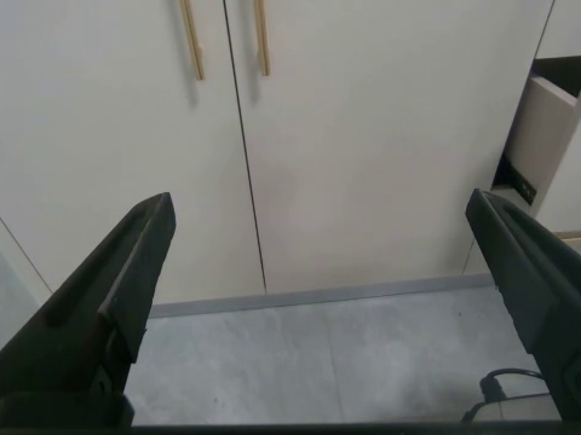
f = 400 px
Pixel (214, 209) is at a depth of 64.7 centimeters.
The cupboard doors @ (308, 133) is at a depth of 57.5 centimeters.
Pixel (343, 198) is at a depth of 65.7 centimeters.
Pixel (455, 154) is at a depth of 62.1 centimeters.
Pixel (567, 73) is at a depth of 55.4 centimeters.
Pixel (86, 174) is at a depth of 58.1 centimeters.
